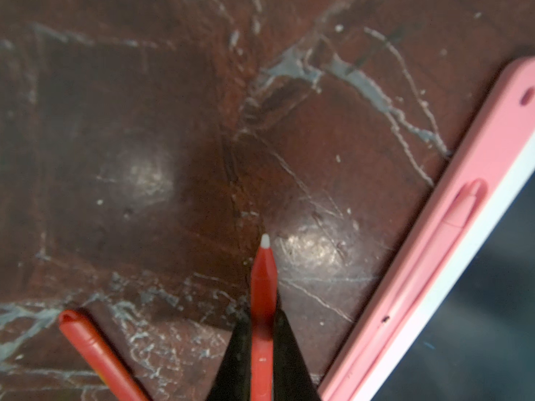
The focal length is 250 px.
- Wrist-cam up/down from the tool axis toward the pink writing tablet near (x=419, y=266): Up
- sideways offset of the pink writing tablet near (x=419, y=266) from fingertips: Right: 56 millimeters
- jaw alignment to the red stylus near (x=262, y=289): Right: 1 millimeter, up: 18 millimeters
